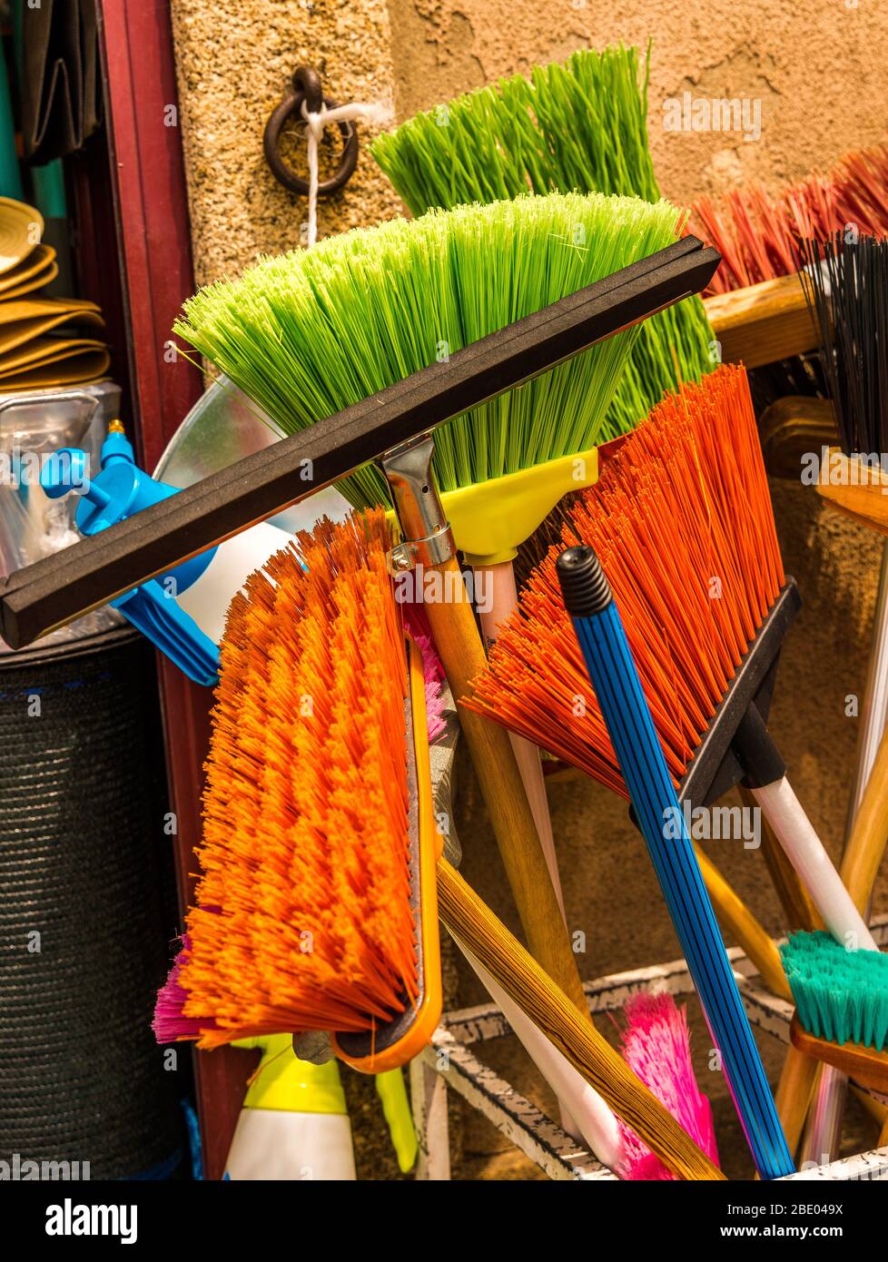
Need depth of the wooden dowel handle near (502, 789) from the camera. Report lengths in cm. 109.5 cm
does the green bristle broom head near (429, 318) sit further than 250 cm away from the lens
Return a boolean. false
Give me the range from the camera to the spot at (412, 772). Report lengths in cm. 94.1 cm
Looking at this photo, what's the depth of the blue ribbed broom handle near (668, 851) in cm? 96.7 cm
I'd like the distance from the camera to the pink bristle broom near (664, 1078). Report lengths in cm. 115.4 cm
